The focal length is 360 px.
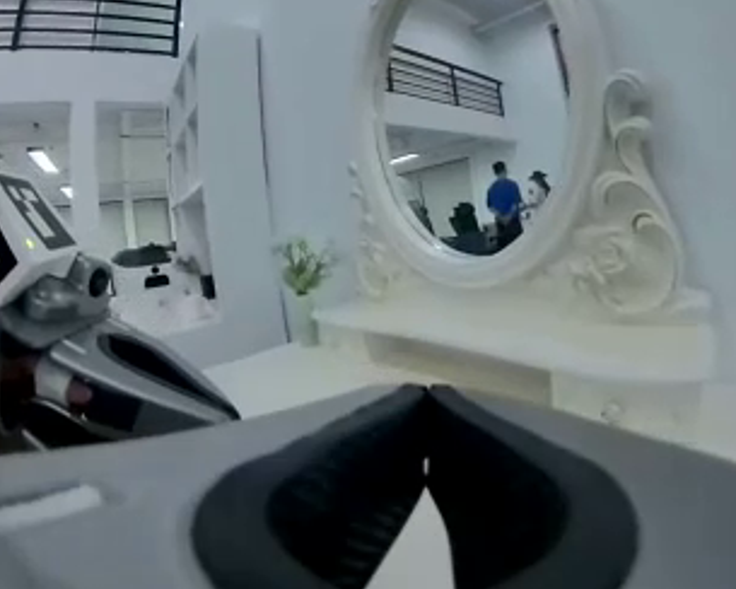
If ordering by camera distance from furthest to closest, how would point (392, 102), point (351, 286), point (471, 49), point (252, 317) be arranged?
point (252, 317) → point (351, 286) → point (392, 102) → point (471, 49)

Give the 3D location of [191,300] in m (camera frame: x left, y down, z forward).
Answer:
(0.878, 0.054, 1.810)

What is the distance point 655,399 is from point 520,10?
586 millimetres

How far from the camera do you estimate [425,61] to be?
633 millimetres

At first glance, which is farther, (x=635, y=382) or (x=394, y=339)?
(x=394, y=339)

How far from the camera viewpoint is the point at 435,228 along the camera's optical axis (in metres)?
0.709

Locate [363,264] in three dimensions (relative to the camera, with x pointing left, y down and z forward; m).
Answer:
(0.012, -0.070, 0.866)

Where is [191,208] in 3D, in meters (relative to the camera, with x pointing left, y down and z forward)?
(0.918, -0.405, 1.800)

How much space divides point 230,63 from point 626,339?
1.574 metres

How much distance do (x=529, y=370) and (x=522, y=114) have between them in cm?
40.6

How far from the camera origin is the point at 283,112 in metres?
1.186

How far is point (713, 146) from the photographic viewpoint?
0.301 metres

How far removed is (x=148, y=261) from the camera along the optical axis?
2392mm

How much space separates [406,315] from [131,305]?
6.111ft

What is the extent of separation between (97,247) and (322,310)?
2.896 m

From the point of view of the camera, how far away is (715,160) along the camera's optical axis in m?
0.305

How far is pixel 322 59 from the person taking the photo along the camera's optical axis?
36.51 inches

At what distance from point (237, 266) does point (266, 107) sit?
2.071 feet

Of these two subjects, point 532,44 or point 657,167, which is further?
point 532,44

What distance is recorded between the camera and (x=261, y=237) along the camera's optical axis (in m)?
1.427

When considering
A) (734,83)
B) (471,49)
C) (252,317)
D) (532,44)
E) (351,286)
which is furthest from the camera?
(252,317)

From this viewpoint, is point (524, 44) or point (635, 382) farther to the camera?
point (524, 44)

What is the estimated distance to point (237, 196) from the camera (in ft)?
4.454
